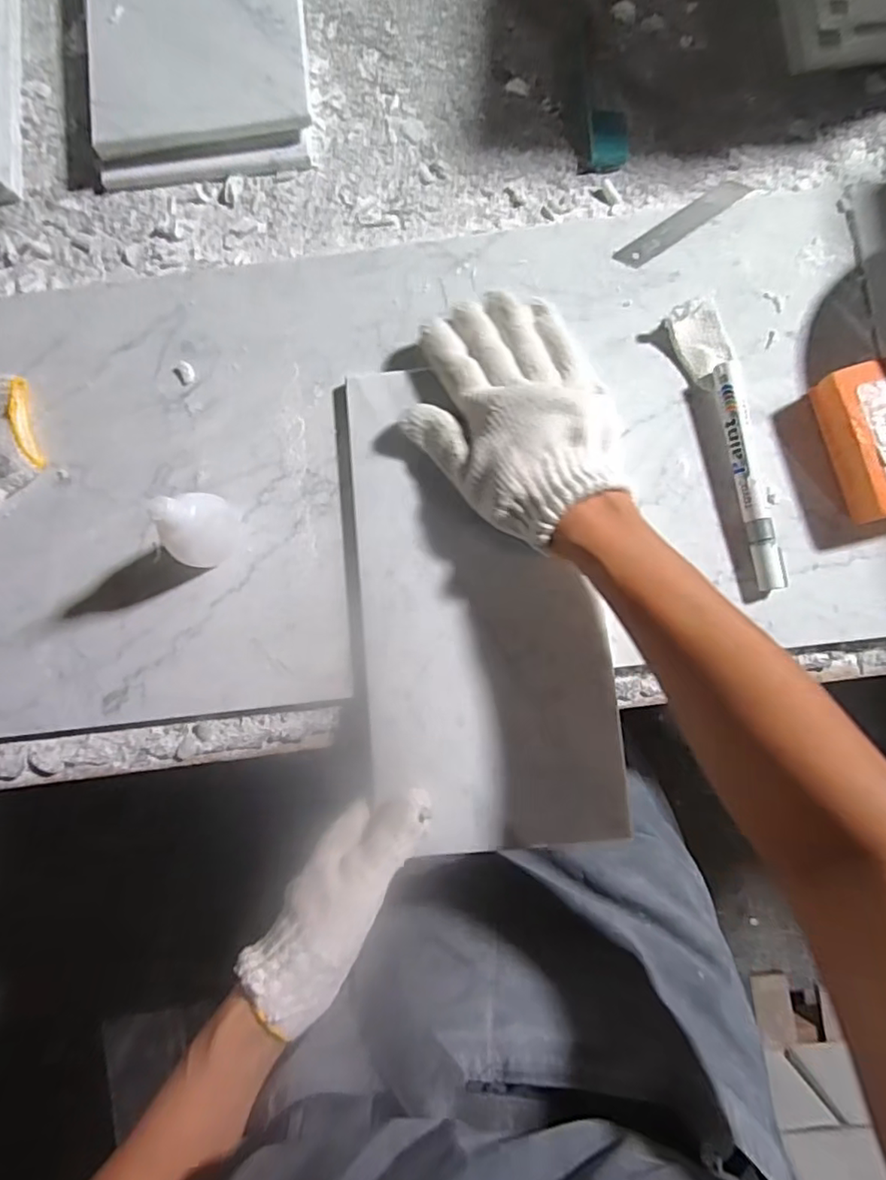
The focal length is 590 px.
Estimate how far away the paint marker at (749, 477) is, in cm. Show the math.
Edges: (719, 364), (775, 592)
Actual size across the view ≈ 14.6 cm
Size in pixels = √((775 - 719)² + (592 - 364)²) = 235 px
Depth = focal length × actual size / size in pixels = 590 × 14.6 / 235 = 36.7 cm
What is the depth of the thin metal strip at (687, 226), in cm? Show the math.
Edges: (623, 263), (741, 184)
Actual size across the view ≈ 9.9 cm
Size in pixels = √((741 - 623)² + (263 - 184)²) = 142 px
Depth = focal length × actual size / size in pixels = 590 × 9.9 / 142 = 41.1 cm
